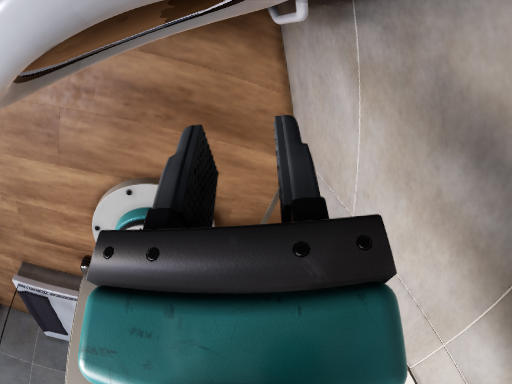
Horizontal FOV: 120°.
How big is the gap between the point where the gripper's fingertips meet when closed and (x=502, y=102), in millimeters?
271

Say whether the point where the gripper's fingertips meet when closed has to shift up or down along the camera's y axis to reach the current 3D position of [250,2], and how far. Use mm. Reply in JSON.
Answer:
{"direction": "up", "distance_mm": 238}

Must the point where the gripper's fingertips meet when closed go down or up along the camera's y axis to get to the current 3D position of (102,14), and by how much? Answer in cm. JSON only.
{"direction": "up", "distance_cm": 6.9}

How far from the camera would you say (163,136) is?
76.9 centimetres

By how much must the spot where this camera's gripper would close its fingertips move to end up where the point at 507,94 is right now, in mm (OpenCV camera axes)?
(261, -75, 7)

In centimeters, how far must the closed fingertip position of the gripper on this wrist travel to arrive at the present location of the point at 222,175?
79.6

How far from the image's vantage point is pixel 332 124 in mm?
575

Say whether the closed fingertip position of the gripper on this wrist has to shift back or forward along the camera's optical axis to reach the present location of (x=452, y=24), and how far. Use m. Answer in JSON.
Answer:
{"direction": "forward", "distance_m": 0.036}

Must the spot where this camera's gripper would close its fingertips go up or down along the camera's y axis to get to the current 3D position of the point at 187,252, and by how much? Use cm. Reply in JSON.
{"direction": "down", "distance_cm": 4.1}

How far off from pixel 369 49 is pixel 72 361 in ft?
4.35

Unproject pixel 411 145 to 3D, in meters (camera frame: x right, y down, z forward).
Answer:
(0.245, -0.073, 0.325)

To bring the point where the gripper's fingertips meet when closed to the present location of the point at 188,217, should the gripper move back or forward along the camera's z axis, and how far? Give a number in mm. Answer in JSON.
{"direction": "back", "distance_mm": 39}

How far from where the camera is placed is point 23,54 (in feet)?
0.24

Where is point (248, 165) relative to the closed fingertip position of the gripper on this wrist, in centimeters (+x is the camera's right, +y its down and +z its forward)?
(-2.2, -7.6, 78.9)

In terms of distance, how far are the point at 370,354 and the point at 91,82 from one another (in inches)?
34.04

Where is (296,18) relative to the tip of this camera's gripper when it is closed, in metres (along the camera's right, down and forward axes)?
(0.056, -0.186, 0.111)

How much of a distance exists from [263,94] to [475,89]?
0.67 meters

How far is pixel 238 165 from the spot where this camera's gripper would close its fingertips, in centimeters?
78.4

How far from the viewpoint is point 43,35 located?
0.07m

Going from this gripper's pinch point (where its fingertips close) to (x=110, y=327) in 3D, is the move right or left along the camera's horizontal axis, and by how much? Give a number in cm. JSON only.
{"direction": "left", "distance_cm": 3.4}
